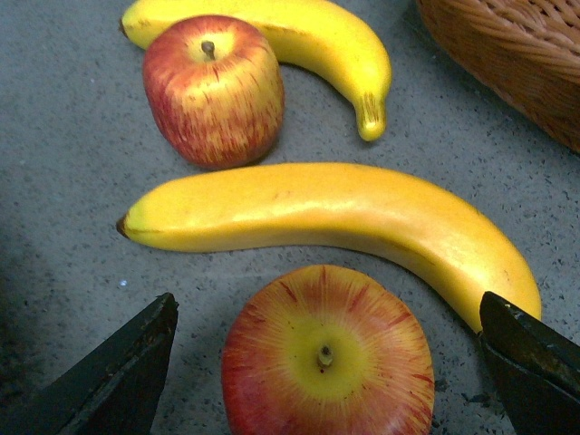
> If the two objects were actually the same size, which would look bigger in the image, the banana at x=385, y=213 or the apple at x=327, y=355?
the apple
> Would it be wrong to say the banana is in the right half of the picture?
no
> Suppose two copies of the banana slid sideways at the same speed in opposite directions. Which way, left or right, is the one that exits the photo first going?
right
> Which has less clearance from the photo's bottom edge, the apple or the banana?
the apple
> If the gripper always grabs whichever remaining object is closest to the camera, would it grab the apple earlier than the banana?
yes
